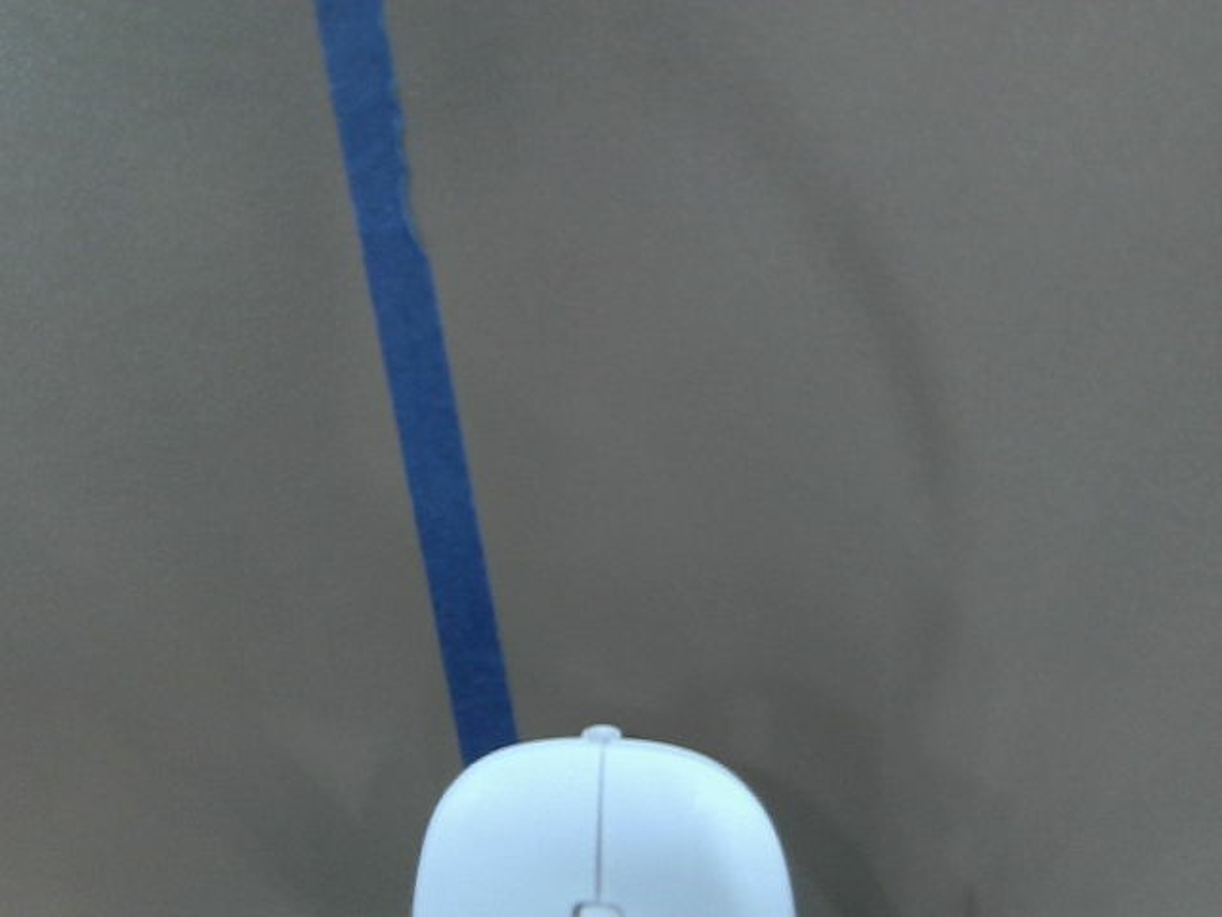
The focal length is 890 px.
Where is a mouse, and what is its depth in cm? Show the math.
Position in the image: (596, 822)
Opposite edges: (430, 820), (770, 820)
Span in the image = 770 - 430 = 340 px
True span: about 4.8 cm
Distance from the camera = focal length * true span / span in the image = 890 * 4.8 / 340 = 12.6 cm
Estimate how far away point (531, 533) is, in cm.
14.3
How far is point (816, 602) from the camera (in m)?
0.140
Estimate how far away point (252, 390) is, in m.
0.144
